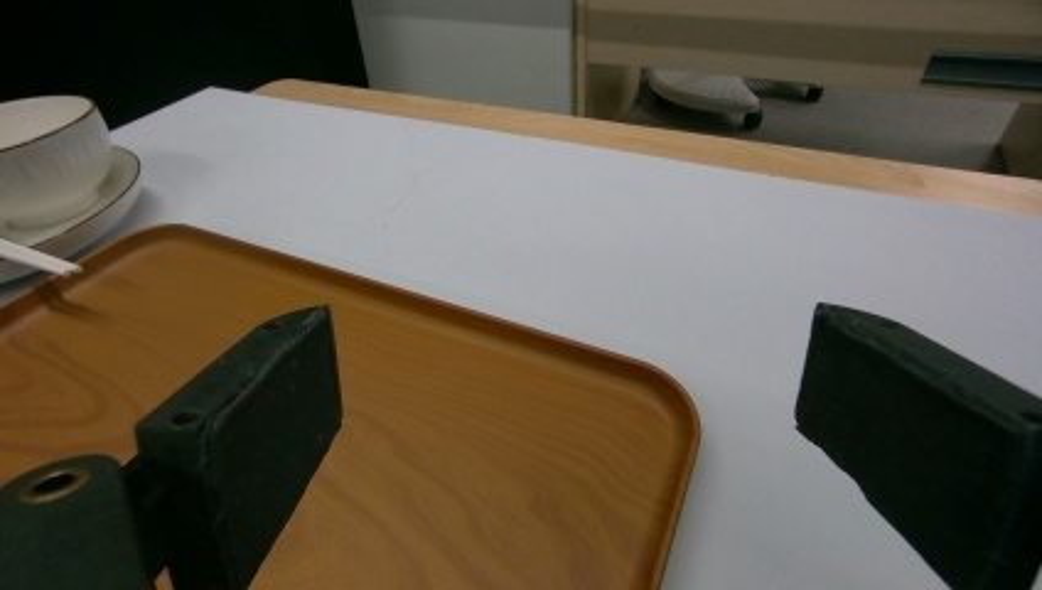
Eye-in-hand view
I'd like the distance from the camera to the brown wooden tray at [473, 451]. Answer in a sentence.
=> Measured from the camera, the brown wooden tray at [473, 451] is 22.8 cm away.
